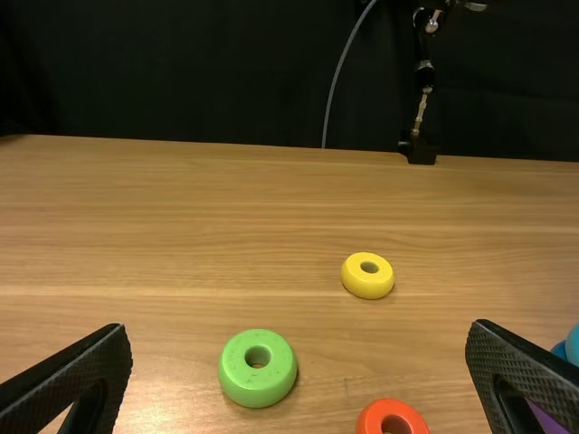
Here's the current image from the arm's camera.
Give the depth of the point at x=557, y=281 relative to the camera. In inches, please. 14.1 in
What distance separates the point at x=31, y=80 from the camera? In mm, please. 612 mm
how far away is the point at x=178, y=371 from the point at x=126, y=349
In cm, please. 18.5 cm
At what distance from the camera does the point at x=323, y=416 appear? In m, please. 0.224 m
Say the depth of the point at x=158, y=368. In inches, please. 9.6 in
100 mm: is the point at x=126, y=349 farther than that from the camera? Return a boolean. false
